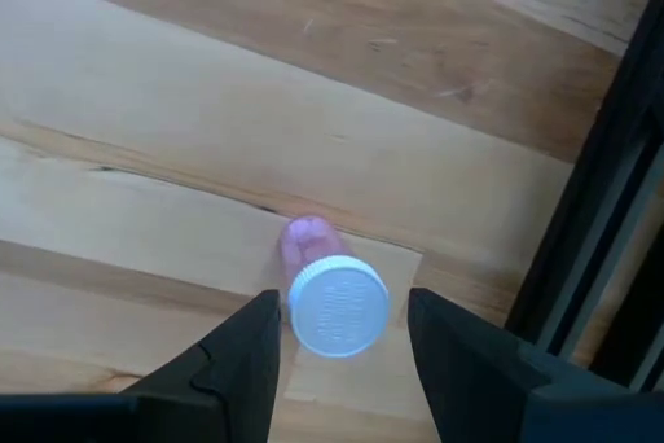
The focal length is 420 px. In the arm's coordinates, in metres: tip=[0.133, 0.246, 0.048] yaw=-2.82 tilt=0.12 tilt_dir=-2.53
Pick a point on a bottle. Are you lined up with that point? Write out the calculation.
Bottle: at (338, 293)
Going straight down, the gripper lands at: (352, 305)
Gap right in the picture ≈ -0.004 m
Gap up in the picture ≈ 0.006 m
Picture right, in the arm's axes = (cos(yaw), sin(yaw)) = (cos(-2.82), sin(-2.82)) = (-0.949, -0.316)
Picture up, in the arm's axes = (-sin(yaw), cos(yaw)) = (0.316, -0.949)
Move = gap right × picture right + gap up × picture up = -0.004 × (-0.949, -0.316) + 0.006 × (0.316, -0.949) = (0.006, -0.004) m
Target = tip + move = (0.133, 0.246) + (0.006, -0.004) = (0.139, 0.242) m
Length of the move = √(0.006² + (-0.004)²) = 0.007 m
Lined up (within 0.02 m)? 0.007 < 0.02, so yes
